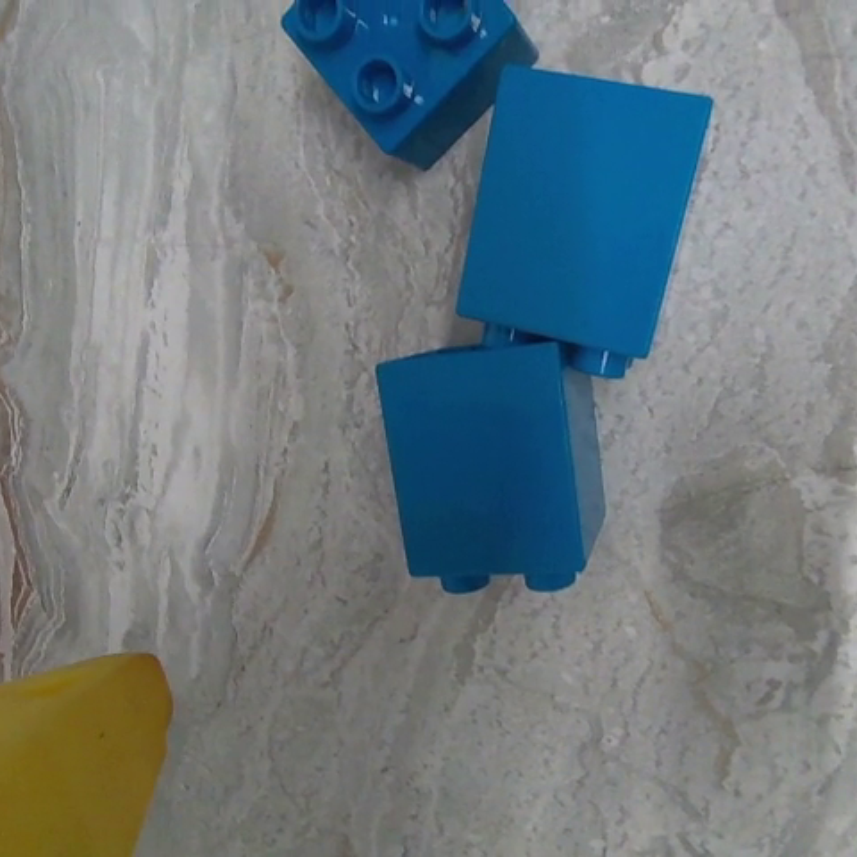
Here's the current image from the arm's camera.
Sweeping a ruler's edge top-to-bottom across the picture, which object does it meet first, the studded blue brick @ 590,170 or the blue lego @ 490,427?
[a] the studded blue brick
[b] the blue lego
a

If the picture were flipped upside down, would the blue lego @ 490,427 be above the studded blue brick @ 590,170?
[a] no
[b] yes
b

